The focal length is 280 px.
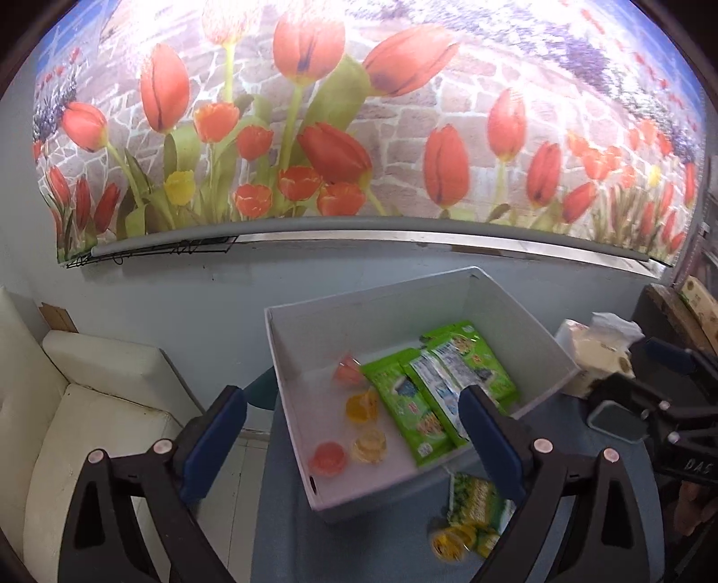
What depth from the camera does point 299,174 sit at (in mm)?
283

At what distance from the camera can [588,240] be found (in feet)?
1.059

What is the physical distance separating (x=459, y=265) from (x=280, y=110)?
335 mm

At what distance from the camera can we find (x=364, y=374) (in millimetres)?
332

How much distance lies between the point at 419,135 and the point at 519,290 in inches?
12.76

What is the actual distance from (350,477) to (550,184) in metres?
0.442

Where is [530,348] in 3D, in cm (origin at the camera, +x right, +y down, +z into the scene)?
(21.4, 4.8, 28.6)

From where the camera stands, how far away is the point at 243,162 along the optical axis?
270 millimetres

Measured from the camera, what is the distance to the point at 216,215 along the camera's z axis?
303mm

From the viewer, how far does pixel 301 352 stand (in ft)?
1.104

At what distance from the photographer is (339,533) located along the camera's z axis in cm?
20.8

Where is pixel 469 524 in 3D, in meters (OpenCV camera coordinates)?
(0.111, 0.207, 0.190)

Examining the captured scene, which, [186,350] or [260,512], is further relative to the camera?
[186,350]

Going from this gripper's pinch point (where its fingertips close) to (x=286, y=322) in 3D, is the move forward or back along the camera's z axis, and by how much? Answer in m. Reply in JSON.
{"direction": "forward", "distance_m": 0.170}

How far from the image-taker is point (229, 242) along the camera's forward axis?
386 millimetres

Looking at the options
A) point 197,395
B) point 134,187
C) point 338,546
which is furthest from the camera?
point 197,395

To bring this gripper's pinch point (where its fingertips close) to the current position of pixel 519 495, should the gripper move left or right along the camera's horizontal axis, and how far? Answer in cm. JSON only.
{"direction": "right", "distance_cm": 4.9}

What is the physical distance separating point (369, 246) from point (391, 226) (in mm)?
79

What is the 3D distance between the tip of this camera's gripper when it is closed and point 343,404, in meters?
0.210

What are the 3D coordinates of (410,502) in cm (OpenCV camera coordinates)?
(5.8, 20.2, 23.3)

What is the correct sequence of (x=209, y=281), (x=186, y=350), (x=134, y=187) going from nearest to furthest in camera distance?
(x=134, y=187) < (x=209, y=281) < (x=186, y=350)

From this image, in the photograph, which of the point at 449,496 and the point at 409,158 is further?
the point at 409,158

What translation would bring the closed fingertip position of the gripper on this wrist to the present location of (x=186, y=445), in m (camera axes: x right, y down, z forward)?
(-0.053, 0.008, -0.063)

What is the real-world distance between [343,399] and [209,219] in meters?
0.286

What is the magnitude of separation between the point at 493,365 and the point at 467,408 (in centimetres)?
27.2

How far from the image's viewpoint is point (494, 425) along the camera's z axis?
7.9 centimetres

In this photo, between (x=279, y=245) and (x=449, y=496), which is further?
(x=279, y=245)
